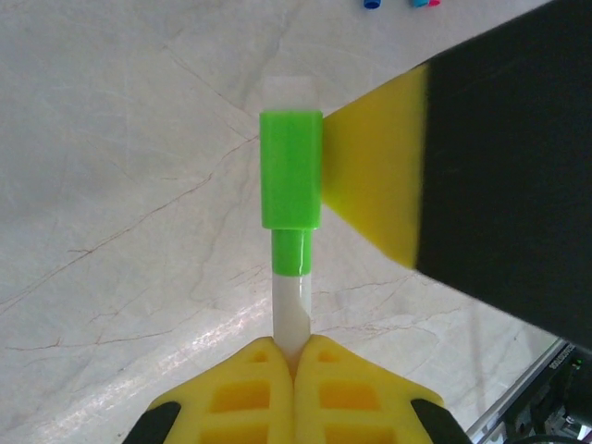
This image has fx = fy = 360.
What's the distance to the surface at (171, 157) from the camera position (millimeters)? 161mm.
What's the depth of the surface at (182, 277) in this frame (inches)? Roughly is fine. 7in.
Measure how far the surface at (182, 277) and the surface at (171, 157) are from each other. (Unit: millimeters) 55mm.
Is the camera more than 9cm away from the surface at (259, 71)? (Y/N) Y.
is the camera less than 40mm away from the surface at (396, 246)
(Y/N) N.
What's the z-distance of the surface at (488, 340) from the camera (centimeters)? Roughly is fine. 31cm.
